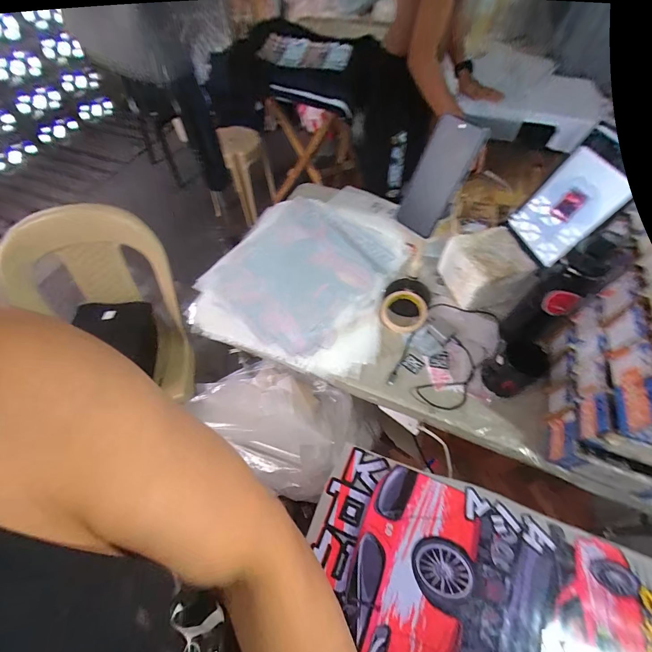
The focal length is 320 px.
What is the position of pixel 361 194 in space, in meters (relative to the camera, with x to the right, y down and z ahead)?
(0.116, -0.434, 1.062)

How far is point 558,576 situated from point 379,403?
0.368 meters

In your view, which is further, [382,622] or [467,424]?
[467,424]

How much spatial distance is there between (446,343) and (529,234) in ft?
0.984

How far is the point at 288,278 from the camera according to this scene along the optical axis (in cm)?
81.8

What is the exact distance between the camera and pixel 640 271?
0.502 metres

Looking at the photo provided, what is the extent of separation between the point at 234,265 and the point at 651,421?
0.862 meters

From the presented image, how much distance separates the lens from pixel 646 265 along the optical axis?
48.1 cm

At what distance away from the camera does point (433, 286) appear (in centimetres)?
83.4

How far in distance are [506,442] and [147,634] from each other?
2.070ft

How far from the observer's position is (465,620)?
0.364 meters

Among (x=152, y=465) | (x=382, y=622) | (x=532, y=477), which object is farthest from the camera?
(x=532, y=477)

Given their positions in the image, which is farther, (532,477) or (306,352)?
(532,477)

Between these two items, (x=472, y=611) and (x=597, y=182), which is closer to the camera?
(x=472, y=611)

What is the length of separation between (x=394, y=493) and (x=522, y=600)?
0.176 m

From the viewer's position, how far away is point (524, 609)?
372 mm

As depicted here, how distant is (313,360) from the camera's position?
2.246 feet

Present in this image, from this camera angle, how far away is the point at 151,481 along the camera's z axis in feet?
0.618

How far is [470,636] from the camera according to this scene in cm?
35.7

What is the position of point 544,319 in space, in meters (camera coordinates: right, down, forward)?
(0.451, -0.012, 0.664)

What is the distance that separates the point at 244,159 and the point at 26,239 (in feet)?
4.579

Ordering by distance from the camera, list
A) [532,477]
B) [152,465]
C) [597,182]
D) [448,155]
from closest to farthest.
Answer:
[152,465] < [448,155] < [597,182] < [532,477]

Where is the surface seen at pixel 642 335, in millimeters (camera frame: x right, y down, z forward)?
(440, 13, 448)
